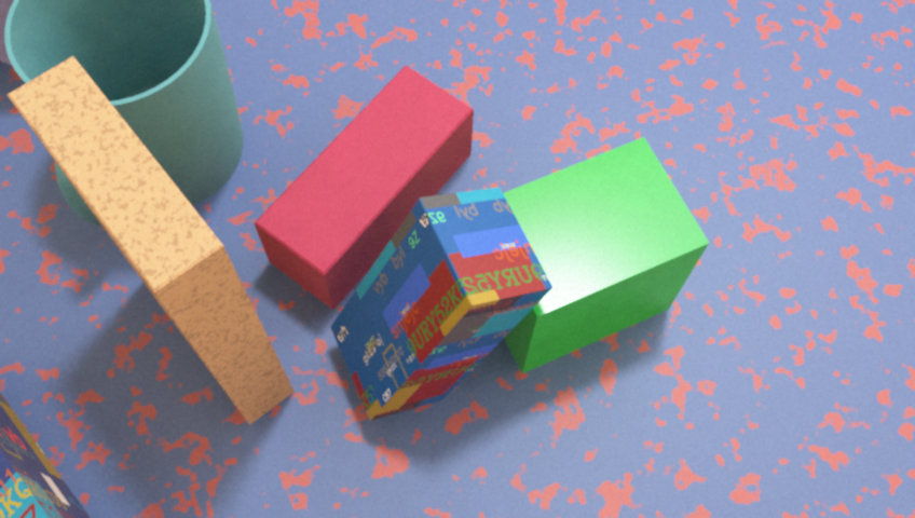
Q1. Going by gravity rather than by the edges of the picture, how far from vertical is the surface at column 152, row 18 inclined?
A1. approximately 3 deg

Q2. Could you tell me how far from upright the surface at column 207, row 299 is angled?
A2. approximately 0 deg

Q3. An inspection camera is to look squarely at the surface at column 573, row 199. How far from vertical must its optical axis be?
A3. approximately 0 deg

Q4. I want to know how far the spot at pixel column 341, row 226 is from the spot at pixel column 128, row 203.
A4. approximately 14.8 cm

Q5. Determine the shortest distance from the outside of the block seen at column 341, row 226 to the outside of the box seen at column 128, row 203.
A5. approximately 3.0 cm

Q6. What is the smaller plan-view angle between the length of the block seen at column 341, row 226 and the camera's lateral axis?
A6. approximately 53 deg

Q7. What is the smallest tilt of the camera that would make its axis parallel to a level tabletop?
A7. approximately 66 deg

